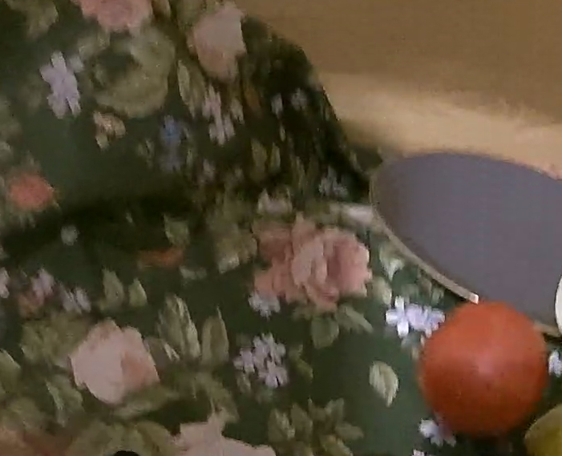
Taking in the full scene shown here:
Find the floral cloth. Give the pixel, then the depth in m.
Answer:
(119, 291), 0.214 m

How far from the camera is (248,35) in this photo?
0.269 m

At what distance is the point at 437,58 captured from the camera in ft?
1.184

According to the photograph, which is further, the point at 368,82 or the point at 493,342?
the point at 368,82

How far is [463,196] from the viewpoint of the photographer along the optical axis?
1.025ft

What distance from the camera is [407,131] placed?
0.388 meters

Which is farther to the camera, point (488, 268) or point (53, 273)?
point (488, 268)

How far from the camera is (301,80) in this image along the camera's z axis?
0.308 m

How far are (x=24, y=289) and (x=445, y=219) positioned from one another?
23.5 cm

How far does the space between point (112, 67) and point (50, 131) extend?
41 millimetres

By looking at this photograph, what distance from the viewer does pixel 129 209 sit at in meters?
0.242

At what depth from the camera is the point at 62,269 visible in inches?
8.72

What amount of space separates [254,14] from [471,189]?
19.4 centimetres

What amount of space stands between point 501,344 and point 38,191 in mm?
202

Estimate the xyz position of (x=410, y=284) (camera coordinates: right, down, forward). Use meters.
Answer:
(0.064, 0.027, 0.236)

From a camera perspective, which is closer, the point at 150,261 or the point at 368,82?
the point at 150,261

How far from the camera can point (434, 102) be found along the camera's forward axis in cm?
37.9

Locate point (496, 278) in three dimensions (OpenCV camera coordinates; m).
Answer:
(0.112, 0.023, 0.239)
